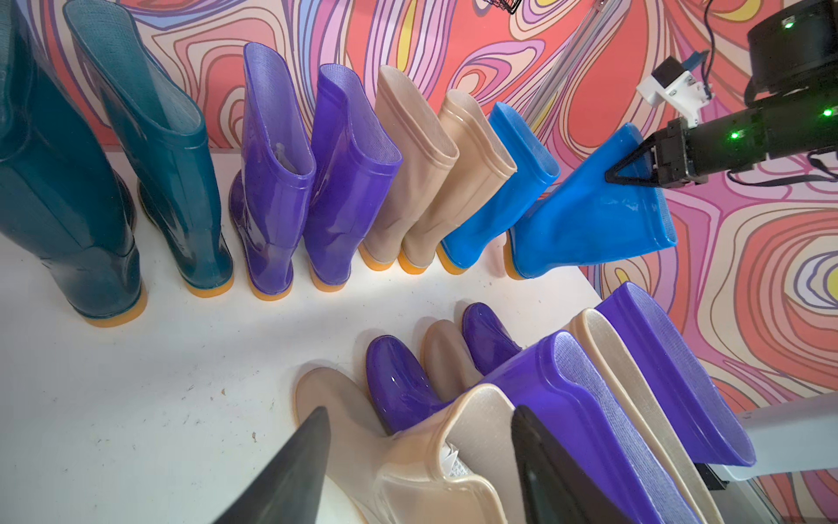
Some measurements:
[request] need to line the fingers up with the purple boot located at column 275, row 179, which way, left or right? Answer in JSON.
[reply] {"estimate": "left"}
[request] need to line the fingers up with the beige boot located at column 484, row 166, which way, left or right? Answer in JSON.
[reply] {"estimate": "right"}
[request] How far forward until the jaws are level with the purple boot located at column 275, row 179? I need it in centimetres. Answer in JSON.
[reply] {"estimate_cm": 18.1}
